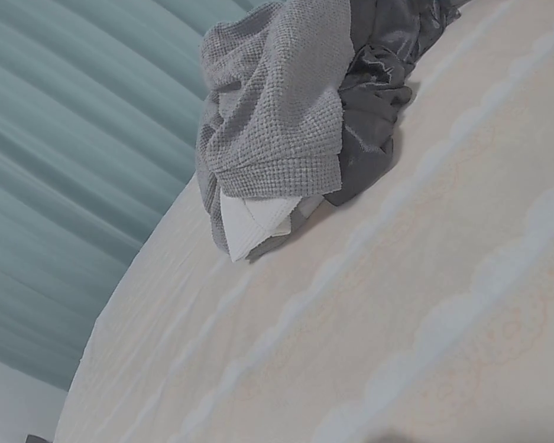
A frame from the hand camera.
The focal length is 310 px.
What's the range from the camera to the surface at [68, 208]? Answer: The camera is 146.5 cm from the surface at [68, 208].
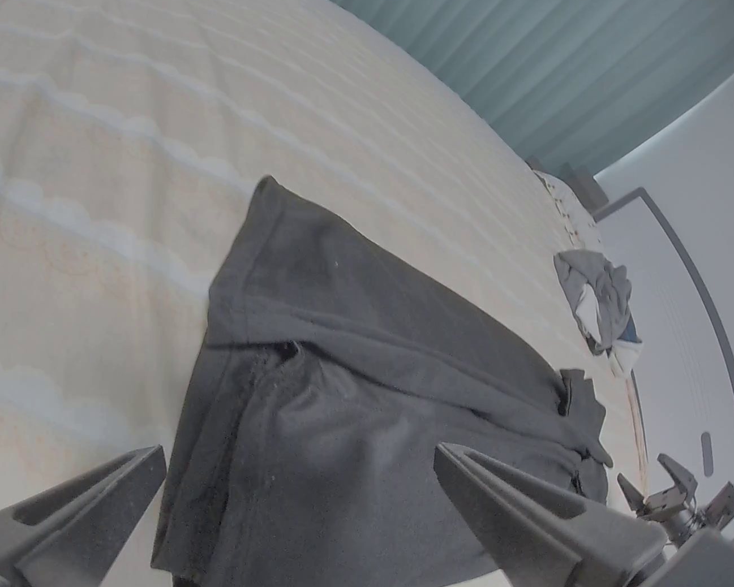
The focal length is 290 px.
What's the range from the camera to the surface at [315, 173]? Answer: The camera is 21.6 cm from the surface at [315, 173].
